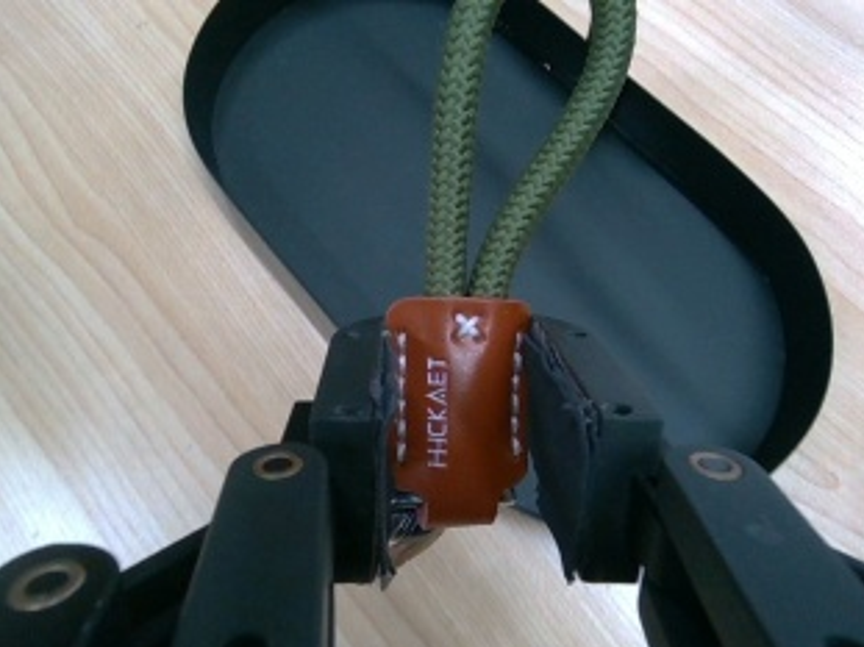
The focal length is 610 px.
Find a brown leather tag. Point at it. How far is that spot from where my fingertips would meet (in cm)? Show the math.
Where the fingertips would meet: at (455, 367), depth ≈ 11.2 cm
Brown leather tag: at (459, 434), depth ≈ 9.6 cm
Forward = object depth − fingertip depth = 9.6 − 11.2 = -1.6 cm
Right of the fingertips ≈ -0.1 cm
Down from the fingertips ≈ 1.0 cm
Distance = √(forward² + right² + down²) = √((-1.6)² + (-0.1)² + 1.0²) = 1.9 cm
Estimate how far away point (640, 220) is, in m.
0.25
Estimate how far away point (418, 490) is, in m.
0.10
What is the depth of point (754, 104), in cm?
26.4
